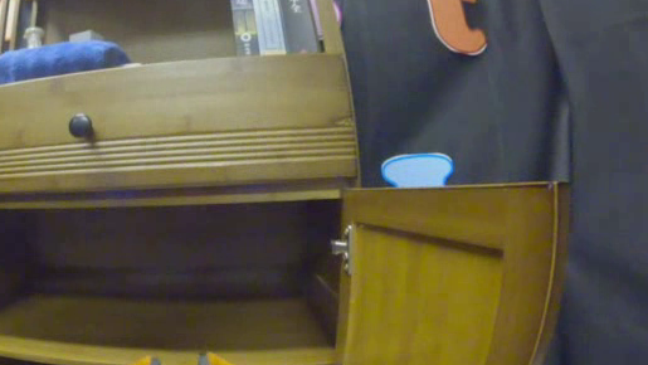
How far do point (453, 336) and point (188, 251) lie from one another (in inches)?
20.84

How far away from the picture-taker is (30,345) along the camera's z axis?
356 mm

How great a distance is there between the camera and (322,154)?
0.393m

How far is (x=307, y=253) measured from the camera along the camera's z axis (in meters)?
0.675

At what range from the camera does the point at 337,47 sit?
43.8cm

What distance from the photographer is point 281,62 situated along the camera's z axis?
401 millimetres

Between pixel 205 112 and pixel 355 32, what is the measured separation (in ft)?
1.964

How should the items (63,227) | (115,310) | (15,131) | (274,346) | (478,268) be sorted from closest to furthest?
(478,268)
(15,131)
(274,346)
(115,310)
(63,227)

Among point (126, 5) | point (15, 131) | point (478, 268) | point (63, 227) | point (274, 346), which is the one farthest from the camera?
point (126, 5)

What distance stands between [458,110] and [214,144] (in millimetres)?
678

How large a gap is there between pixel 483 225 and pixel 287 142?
9.32 inches

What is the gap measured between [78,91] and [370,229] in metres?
0.332

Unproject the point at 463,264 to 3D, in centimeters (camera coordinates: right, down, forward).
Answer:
(8.2, 4.9, 21.4)

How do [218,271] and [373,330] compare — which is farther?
[218,271]

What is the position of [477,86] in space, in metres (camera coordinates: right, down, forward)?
(0.387, -0.249, 0.899)

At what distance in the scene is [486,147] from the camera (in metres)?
0.889

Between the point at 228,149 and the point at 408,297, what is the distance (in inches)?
8.80

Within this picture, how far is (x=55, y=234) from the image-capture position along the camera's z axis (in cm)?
60.2

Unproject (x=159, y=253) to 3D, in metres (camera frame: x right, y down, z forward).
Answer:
(-0.276, 0.140, 0.634)

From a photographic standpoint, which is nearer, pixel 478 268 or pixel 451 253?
pixel 478 268

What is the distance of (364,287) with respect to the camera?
37.1 cm

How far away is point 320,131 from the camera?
15.64 inches

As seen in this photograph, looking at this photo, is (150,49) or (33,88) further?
(150,49)
